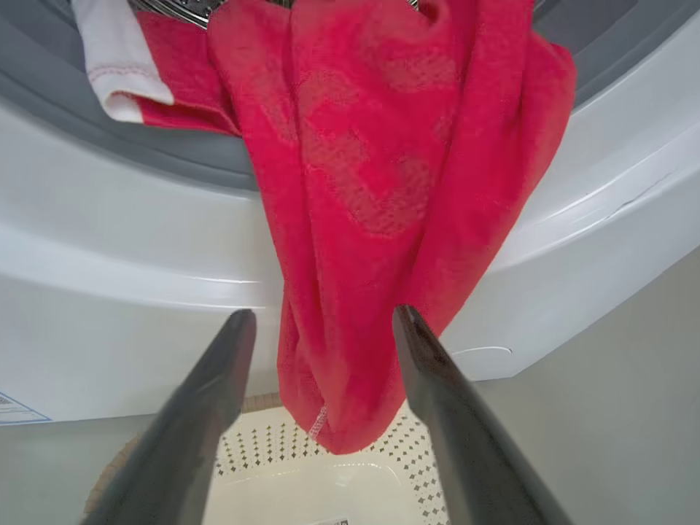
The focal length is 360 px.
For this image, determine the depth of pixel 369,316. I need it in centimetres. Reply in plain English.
Measured from the camera, pixel 369,316 is 17.7 cm away.

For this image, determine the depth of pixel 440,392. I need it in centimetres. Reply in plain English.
Measured from the camera, pixel 440,392 is 7.1 cm away.

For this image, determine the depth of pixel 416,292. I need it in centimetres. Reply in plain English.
Measured from the camera, pixel 416,292 is 16.8 cm away.

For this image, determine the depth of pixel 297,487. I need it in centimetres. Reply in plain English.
Measured from the camera, pixel 297,487 is 34.4 cm away.

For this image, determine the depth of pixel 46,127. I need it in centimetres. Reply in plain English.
Measured from the camera, pixel 46,127 is 12.9 cm away.

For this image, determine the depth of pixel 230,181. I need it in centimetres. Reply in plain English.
Measured from the camera, pixel 230,181 is 16.9 cm away.

